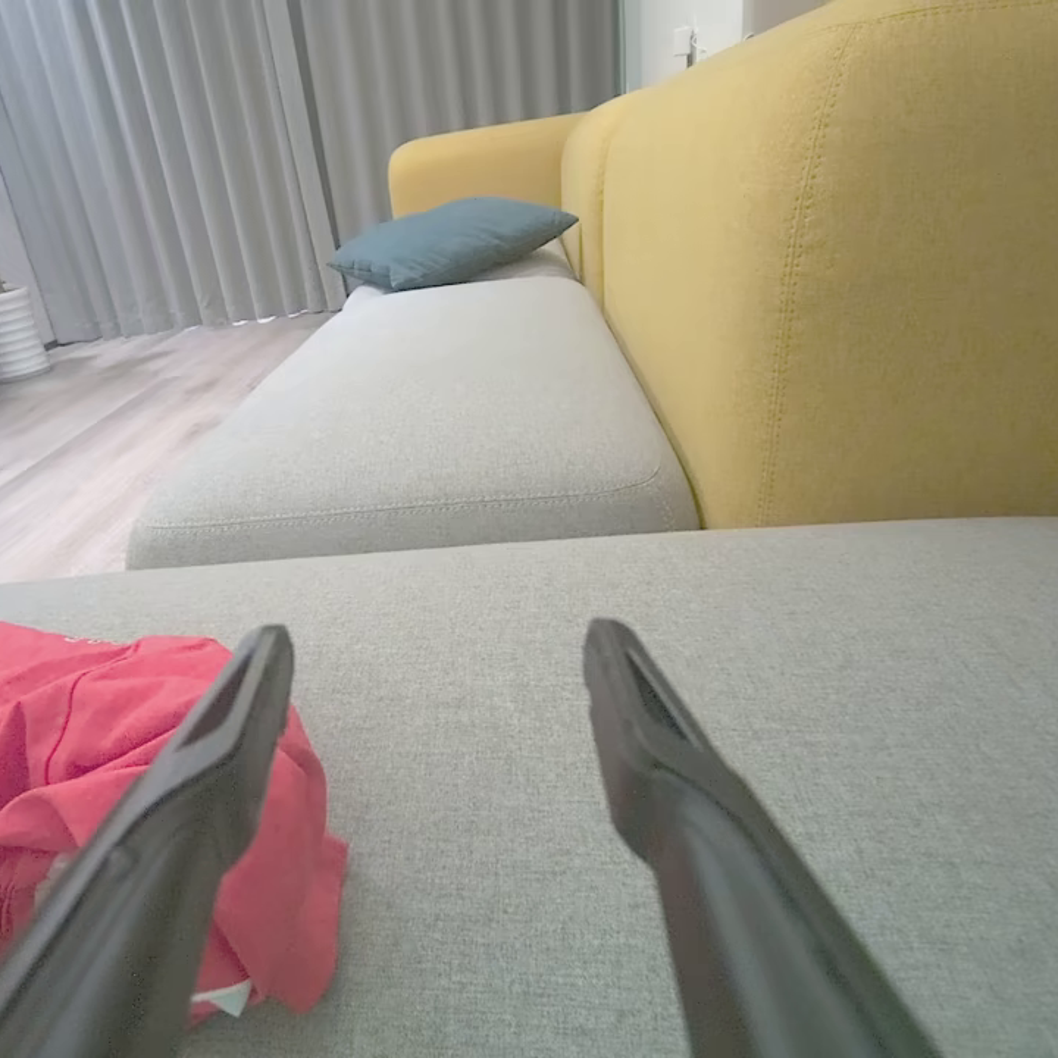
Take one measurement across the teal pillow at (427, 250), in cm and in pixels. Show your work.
Physical span ≈ 52.7 cm
Opposite edges: (346, 275), (558, 210)
Apparent span = √((558 − 346)² + (275 − 210)²) = 222 px
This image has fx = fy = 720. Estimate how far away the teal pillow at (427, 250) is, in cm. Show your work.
Distance from the camera = focal length × physical span ÷ apparent span = 720 × 52.7 ÷ 222 = 170.9 cm
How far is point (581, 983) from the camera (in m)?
0.220
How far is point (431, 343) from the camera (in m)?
1.061
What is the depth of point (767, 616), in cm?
36.4
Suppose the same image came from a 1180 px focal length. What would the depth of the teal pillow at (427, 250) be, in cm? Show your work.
Distance from the camera = focal length × physical span ÷ apparent span = 1180 × 52.7 ÷ 222 = 280.1 cm
